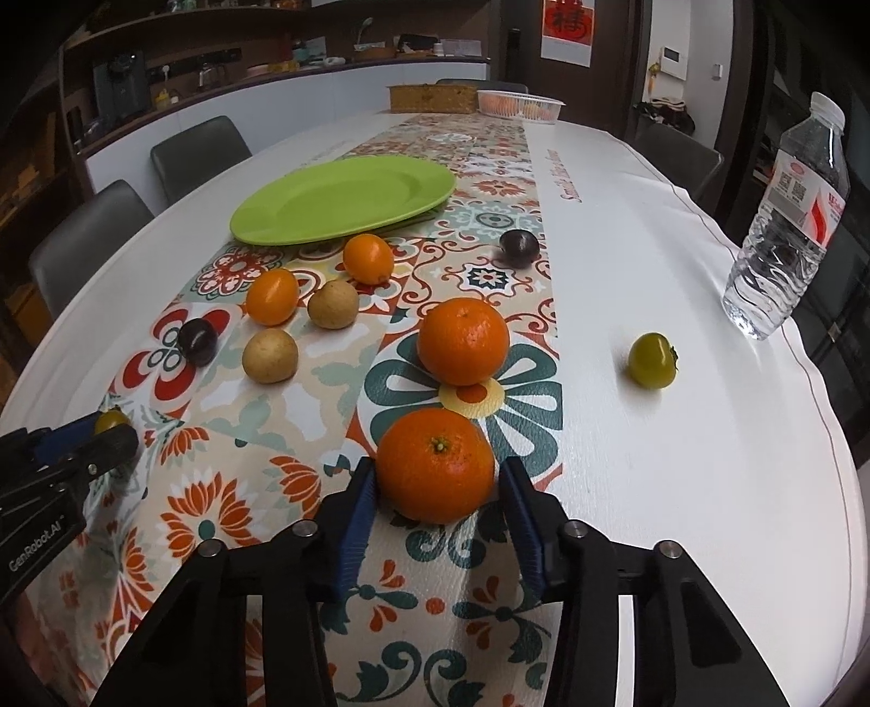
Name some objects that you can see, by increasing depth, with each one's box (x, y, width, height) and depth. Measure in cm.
green cherry tomato: [628, 333, 50, 56], 14.2 cm
dark purple grape: [177, 318, 41, 49], 15.2 cm
dark purple grape: [500, 229, 40, 38], 20.4 cm
green plate: [230, 156, 225, 89], 29.4 cm
gray chair: [633, 122, 90, 81], 41.5 cm
clear plastic container: [477, 90, 88, 34], 71.5 cm
brown woven basket: [389, 84, 88, 30], 73.5 cm

